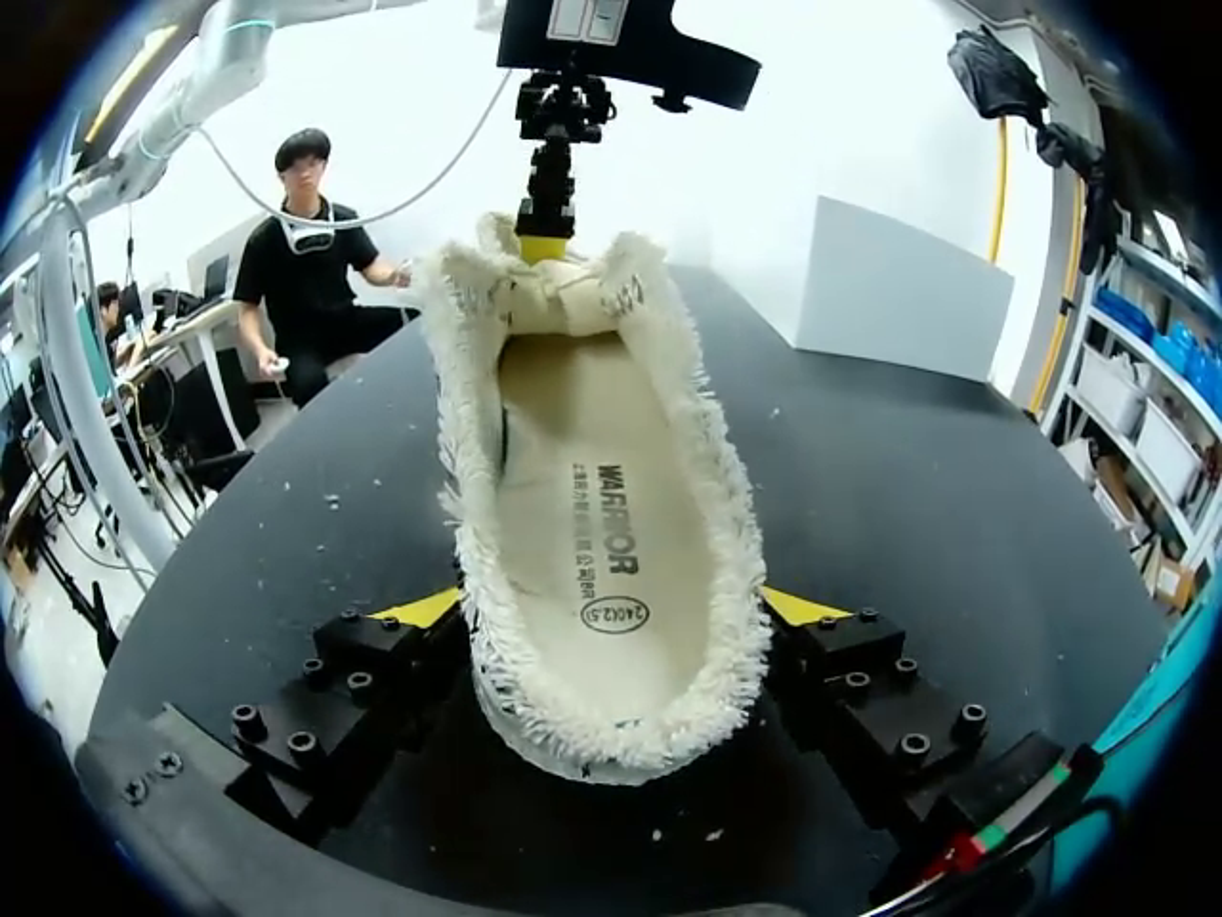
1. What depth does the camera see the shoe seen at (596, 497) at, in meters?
Around 0.129 meters.
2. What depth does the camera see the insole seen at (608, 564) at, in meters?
Around 0.113 meters.
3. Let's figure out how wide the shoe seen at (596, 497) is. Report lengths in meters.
Around 0.074 meters, I'd say.
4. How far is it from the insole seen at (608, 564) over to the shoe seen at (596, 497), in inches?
It's about 0.9 inches.
